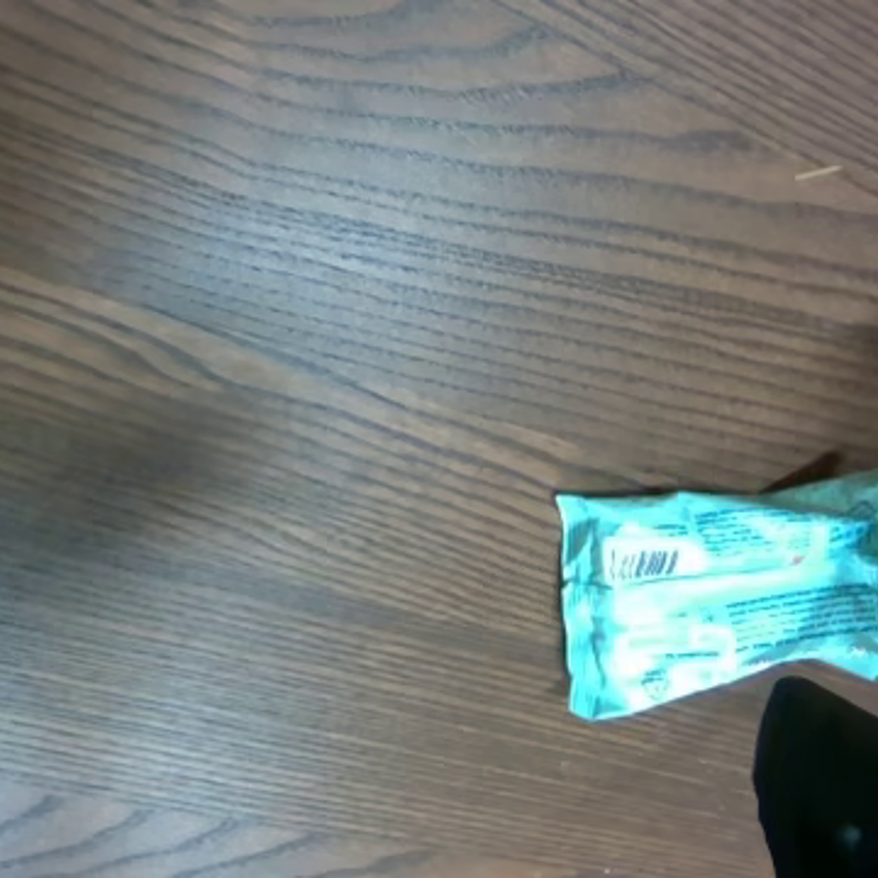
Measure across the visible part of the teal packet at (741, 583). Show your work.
True span ≈ 7.1 cm
Endpoints: (734, 495), (750, 675)
Span in pixels = √((750 - 734)² + (675 - 495)²) = 181 px
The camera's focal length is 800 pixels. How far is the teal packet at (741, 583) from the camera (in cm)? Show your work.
Distance = focal length × true span / span in pixels = 800 × 7.1 / 181 = 31.4 cm
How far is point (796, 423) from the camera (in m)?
0.297
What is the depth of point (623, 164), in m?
0.258
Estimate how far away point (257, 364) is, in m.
0.245
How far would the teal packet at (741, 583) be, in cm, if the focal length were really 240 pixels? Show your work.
Distance = focal length × true span / span in pixels = 240 × 7.1 / 181 = 9.4 cm
